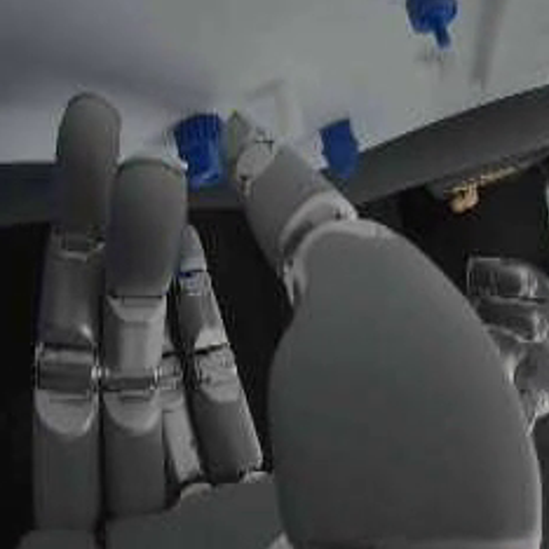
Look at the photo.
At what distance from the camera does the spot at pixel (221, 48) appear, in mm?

Somewhere near 90 mm.

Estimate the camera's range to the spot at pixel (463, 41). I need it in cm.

It's roughly 10.8 cm from the lens.

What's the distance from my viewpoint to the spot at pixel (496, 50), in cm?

Approximately 10.4 cm.

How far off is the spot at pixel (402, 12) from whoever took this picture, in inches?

It's 3.5 in away.

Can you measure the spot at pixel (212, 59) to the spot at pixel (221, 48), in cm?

My estimate is 0.5 cm.

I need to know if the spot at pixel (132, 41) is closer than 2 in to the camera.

no

